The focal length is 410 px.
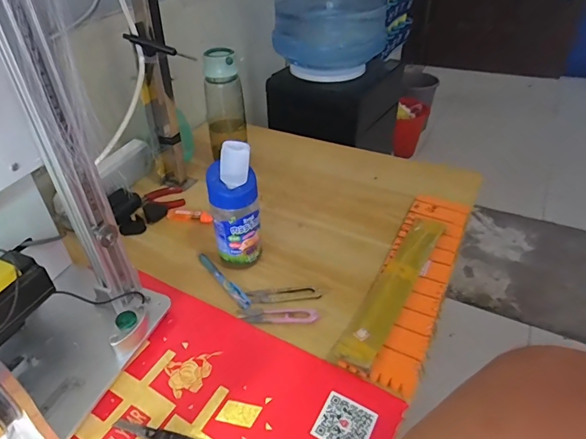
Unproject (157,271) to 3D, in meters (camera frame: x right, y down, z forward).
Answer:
(-0.196, 0.076, 0.576)

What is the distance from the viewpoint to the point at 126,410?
1.364ft

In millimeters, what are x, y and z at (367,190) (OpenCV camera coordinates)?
(129, -51, 727)

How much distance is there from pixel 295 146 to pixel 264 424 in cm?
57.3

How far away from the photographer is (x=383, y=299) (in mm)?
517

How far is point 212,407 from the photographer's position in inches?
16.63

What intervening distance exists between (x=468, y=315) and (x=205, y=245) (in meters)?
1.033

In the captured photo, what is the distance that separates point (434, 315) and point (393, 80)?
68.4 cm

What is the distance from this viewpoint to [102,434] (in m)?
0.397

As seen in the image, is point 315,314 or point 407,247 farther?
point 407,247

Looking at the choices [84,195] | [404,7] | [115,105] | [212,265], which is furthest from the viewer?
[404,7]

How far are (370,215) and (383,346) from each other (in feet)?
0.820

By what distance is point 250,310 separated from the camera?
1.704 ft

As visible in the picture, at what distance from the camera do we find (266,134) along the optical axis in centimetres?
85.8

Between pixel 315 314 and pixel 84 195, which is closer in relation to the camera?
pixel 84 195

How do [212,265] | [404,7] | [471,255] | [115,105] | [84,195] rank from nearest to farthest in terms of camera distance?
[84,195]
[212,265]
[115,105]
[471,255]
[404,7]

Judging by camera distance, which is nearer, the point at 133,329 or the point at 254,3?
the point at 133,329

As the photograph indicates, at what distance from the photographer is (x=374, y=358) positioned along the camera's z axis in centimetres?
45.6

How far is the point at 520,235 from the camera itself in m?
1.562

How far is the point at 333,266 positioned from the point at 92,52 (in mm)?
537

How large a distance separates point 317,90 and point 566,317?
1.041 m

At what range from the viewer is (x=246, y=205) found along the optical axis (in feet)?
1.691

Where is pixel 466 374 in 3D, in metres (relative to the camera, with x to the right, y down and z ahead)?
(0.502, 0.452, 1.225)
